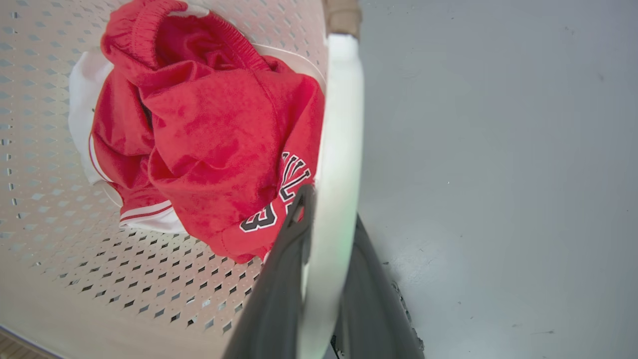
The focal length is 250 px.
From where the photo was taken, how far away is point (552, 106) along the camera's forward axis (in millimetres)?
416

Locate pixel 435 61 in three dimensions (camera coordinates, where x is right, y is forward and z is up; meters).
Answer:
(0.213, 0.440, 0.206)

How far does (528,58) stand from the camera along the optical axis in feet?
1.36

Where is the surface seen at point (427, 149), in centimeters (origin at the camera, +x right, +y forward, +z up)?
(20.6, 45.8, 5.0)

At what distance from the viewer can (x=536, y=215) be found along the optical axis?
0.42 m

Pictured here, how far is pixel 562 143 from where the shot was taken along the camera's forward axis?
416 mm

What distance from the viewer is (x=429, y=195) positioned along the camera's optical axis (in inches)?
18.14

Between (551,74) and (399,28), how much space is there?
27.4cm

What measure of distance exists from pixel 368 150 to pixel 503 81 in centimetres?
26.2

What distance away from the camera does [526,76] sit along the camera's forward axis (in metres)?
0.42

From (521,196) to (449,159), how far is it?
0.14 meters

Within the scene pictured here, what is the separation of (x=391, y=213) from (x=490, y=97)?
27.1cm

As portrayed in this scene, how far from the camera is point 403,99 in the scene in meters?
0.46

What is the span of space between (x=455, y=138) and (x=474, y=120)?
4.4 centimetres

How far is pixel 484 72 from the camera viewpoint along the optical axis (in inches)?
16.90

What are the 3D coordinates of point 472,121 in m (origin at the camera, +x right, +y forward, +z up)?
(0.280, 0.442, 0.098)

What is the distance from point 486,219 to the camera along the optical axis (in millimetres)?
432

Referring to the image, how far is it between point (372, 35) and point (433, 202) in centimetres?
33.0
